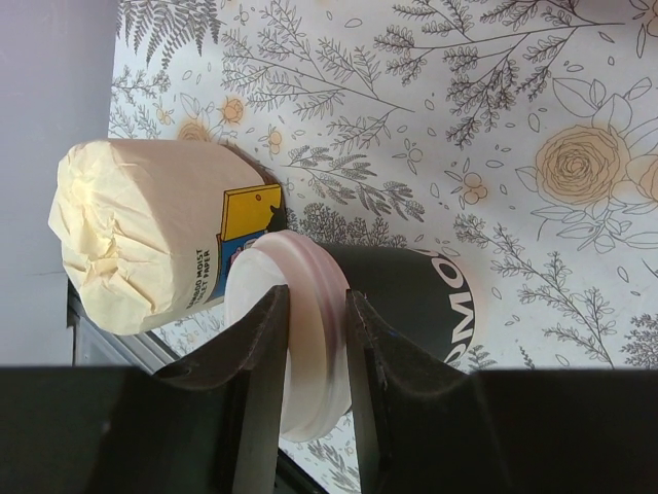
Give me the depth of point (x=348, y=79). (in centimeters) Approximately 25.3 cm.
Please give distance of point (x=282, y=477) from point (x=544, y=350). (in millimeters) Approximately 287 mm.
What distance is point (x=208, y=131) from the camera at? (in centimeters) It's 32.8 cm away.
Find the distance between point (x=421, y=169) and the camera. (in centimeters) Looks like 24.4 cm.
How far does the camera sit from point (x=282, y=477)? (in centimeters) 39.6 cm or so.
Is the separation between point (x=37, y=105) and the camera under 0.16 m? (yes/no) No
